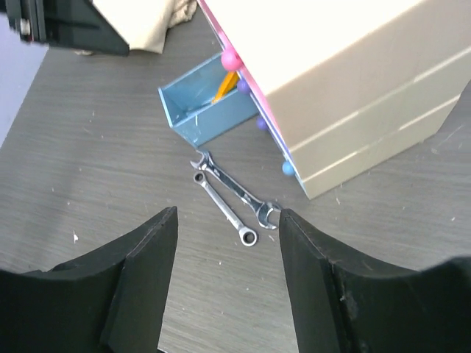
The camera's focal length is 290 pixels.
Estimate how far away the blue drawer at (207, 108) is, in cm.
41.6
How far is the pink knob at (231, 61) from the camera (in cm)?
22.4
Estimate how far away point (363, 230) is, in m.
0.339
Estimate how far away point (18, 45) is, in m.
0.684
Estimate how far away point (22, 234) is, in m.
0.531
